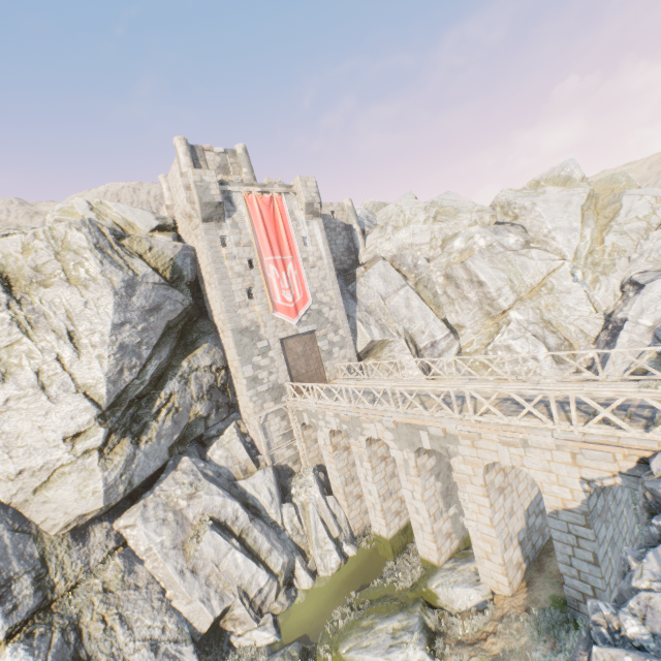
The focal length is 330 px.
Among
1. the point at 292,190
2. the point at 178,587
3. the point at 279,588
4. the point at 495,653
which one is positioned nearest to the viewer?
the point at 495,653

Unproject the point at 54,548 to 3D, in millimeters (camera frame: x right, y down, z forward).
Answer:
(-11586, 9160, 13859)

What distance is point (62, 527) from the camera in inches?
560

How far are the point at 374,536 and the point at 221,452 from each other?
9.95 metres

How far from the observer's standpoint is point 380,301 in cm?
2794

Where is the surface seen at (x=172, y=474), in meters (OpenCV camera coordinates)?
(-8.09, 7.40, 16.97)

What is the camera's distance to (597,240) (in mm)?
25172

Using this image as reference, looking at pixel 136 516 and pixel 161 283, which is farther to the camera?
pixel 161 283

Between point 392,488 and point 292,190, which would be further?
point 292,190

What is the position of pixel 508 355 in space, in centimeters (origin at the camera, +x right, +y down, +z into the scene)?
(751, 107, 1393)

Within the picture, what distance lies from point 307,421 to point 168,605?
10210mm

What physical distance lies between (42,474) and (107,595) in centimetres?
572

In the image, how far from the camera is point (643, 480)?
703cm

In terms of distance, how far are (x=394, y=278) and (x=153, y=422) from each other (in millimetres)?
20857

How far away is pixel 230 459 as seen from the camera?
1930 cm

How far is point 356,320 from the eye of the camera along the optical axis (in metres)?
26.7

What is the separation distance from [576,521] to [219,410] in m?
17.4

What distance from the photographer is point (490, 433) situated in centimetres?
1066

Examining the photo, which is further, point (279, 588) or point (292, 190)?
point (292, 190)

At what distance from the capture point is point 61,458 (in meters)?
14.1

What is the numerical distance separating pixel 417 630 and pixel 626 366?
18.7 metres

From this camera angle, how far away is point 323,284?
2423cm

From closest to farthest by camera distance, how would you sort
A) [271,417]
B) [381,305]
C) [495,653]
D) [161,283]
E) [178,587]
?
[495,653] < [178,587] < [161,283] < [271,417] < [381,305]
